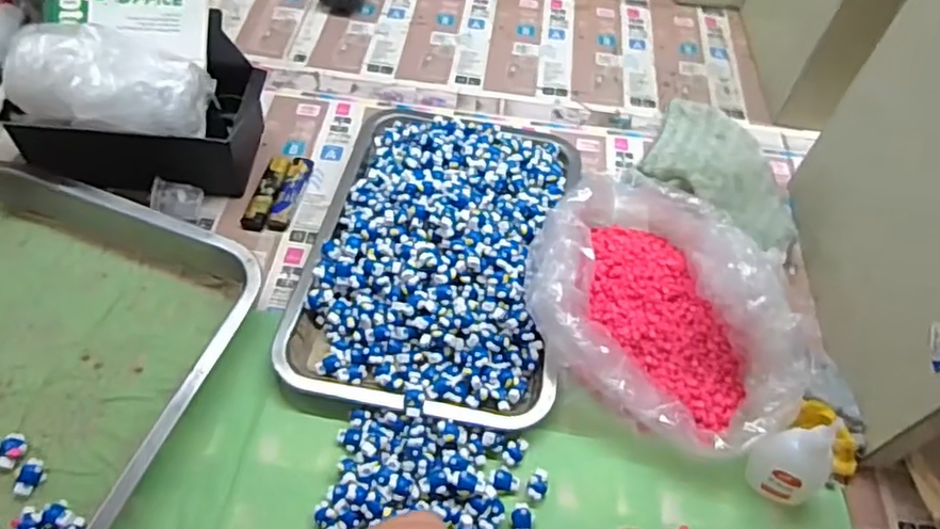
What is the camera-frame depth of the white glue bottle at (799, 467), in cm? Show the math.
Opposite edges: (745, 464), (833, 464)
Physical size across the line of sight ≈ 5.7 cm
Size in pixels = 833 − 745 = 88 px
Focal length ≈ 660 px
Distance = focal length × physical size ÷ size in pixels = 660 × 5.7 ÷ 88 = 42.8 cm
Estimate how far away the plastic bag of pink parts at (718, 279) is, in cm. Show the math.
Opposite edges: (550, 214), (793, 417)
Physical size across the line of sight ≈ 23.9 cm
Size in pixels = √((793 − 550)² + (417 − 214)²) = 317 px
Distance = focal length × physical size ÷ size in pixels = 660 × 23.9 ÷ 317 = 49.8 cm
